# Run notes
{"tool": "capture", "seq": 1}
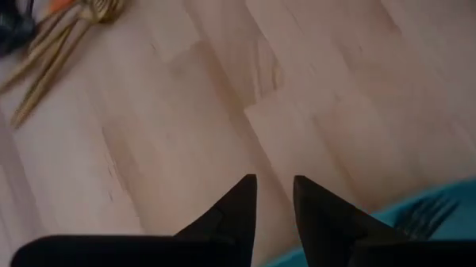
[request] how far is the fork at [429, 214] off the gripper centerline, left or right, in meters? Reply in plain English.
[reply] 0.117 meters to the right, more or less.
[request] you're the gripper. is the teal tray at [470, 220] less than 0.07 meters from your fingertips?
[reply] No.
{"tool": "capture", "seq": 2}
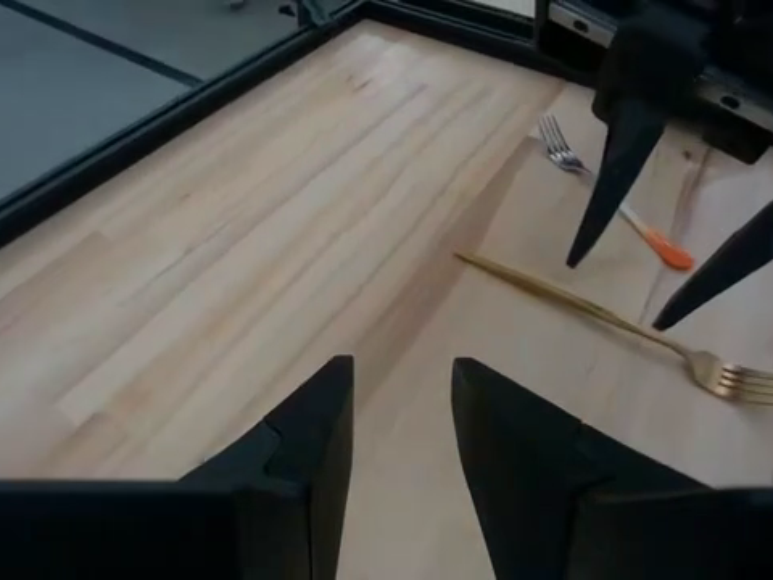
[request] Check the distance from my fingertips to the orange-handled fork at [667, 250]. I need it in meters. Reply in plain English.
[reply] The orange-handled fork at [667, 250] is 0.341 meters away.
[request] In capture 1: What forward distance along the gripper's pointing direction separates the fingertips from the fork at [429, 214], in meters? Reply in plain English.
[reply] Approx. 0.061 meters.
